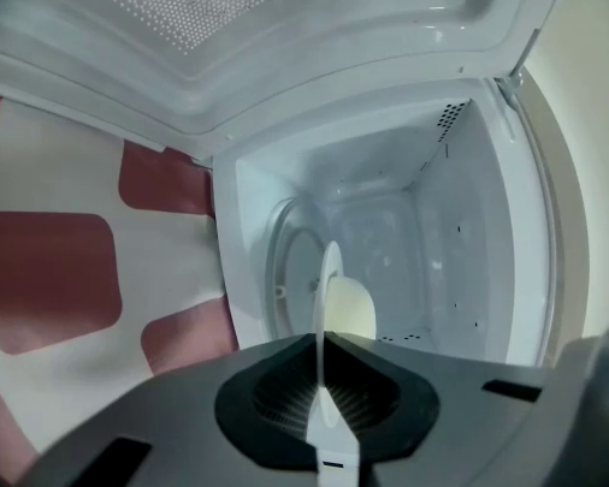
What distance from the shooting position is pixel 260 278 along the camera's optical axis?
0.463 feet

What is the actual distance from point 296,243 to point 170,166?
0.488ft

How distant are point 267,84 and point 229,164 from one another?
0.245 ft

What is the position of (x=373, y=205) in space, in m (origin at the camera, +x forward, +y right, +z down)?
(0.330, 0.132, -0.074)

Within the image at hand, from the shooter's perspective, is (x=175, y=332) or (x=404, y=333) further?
(x=404, y=333)

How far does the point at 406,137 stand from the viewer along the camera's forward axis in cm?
14.8

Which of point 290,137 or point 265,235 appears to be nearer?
point 290,137

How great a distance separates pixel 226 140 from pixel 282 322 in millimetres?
157

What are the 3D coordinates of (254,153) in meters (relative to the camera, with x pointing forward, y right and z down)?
(0.132, -0.039, -0.070)

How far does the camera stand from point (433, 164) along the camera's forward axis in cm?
17.7

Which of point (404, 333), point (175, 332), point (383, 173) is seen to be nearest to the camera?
point (175, 332)

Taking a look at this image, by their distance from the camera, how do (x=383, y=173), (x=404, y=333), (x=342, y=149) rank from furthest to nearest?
(x=404, y=333), (x=383, y=173), (x=342, y=149)

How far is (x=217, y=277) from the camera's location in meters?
0.157

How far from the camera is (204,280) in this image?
0.145 meters

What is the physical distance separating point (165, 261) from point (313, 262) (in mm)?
178

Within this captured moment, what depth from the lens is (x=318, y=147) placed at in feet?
0.447

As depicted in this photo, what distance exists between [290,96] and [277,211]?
106 millimetres

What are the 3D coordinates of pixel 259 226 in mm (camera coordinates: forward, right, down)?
(152, -38, -14)

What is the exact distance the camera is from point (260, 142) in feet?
0.402

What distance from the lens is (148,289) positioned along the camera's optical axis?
0.102 m

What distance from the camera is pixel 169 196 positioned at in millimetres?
122

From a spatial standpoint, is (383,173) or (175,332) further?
(383,173)

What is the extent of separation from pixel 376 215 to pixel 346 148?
0.180m
